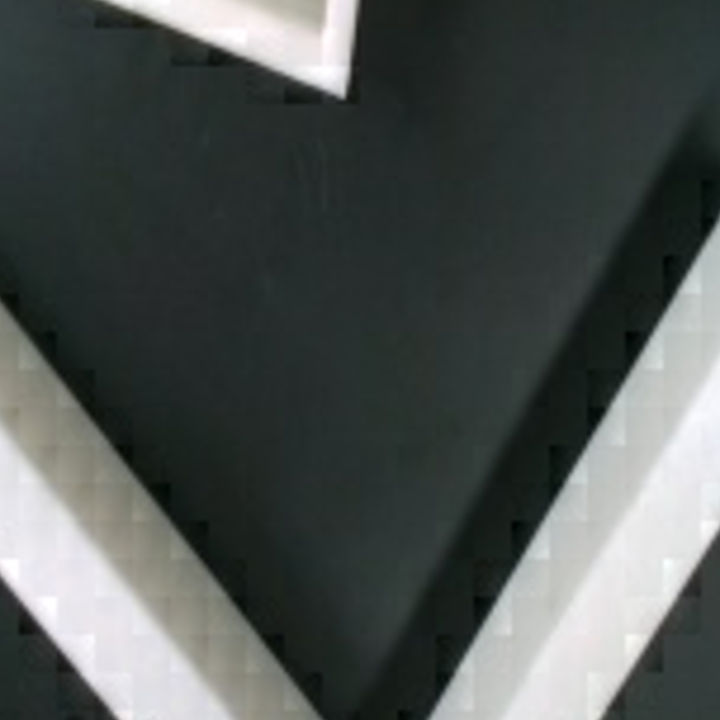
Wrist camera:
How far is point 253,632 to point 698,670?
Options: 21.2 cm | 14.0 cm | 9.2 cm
14.0 cm
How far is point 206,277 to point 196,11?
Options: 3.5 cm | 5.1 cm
5.1 cm
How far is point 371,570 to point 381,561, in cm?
0.3 cm
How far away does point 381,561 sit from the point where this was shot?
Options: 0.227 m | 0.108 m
0.227 m
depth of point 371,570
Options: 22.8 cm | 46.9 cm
22.8 cm
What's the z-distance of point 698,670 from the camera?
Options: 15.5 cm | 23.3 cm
23.3 cm
